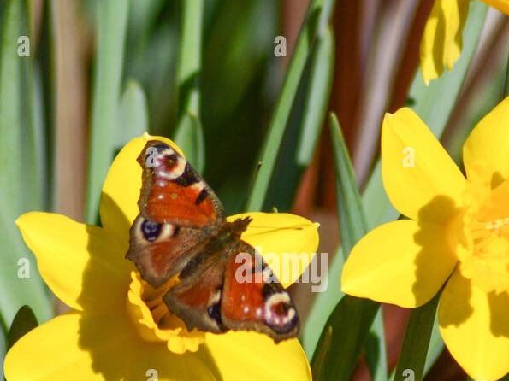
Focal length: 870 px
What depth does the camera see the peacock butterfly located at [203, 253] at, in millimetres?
It's 187 millimetres away.
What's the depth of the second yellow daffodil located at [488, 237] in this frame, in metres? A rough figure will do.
Somewhere near 0.20 metres.
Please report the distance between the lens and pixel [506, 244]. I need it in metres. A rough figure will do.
0.21 metres, roughly.
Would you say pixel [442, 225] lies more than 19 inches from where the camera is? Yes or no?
No.
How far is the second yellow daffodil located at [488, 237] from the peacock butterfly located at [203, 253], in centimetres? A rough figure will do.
That's roughly 7 centimetres.
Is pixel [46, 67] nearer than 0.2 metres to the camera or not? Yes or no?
No.
